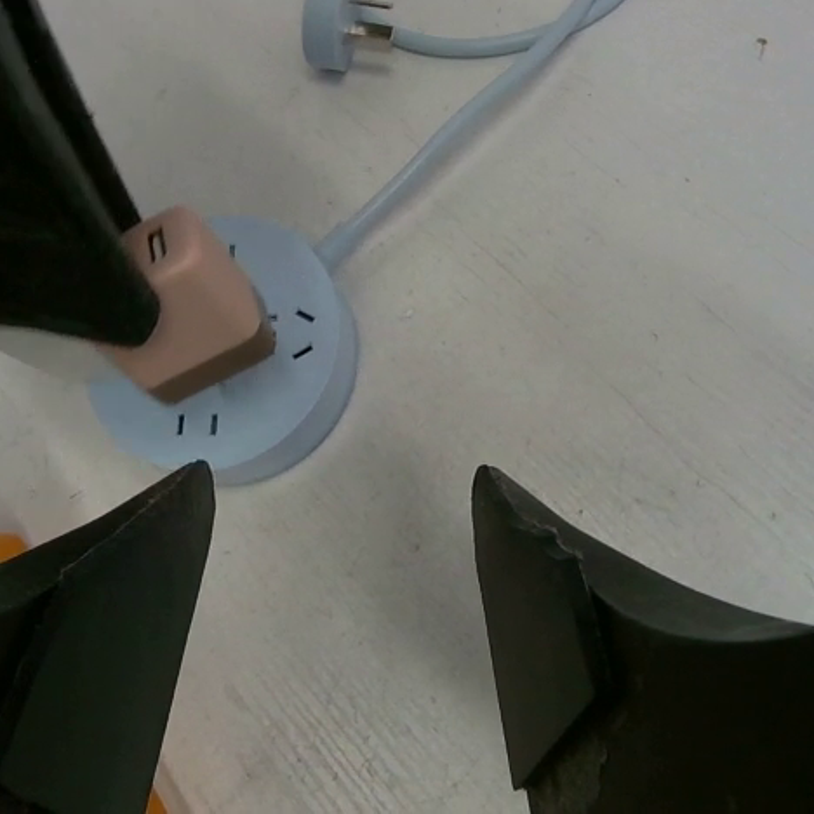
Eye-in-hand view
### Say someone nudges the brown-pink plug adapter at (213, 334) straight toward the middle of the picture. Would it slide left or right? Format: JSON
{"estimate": "right"}

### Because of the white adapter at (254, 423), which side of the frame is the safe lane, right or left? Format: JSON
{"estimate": "right"}

